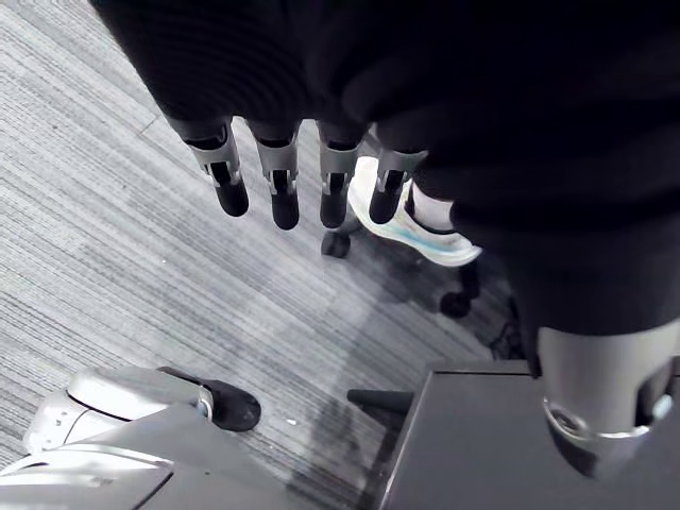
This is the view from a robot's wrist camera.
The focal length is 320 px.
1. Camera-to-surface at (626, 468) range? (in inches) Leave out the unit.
8.3
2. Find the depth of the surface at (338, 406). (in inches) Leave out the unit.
24.8
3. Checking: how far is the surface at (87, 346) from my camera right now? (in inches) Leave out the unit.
19.6
